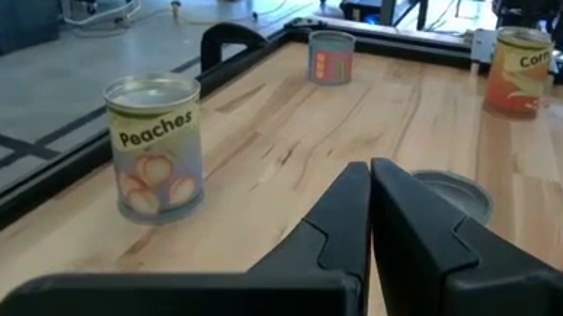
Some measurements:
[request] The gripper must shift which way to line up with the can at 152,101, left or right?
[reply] Left.
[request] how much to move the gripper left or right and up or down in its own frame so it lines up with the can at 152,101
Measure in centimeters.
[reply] Left: 13.4 centimeters / down: 6.2 centimeters.
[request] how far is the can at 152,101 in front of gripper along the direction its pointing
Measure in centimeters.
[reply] Approximately 22.0 centimeters.
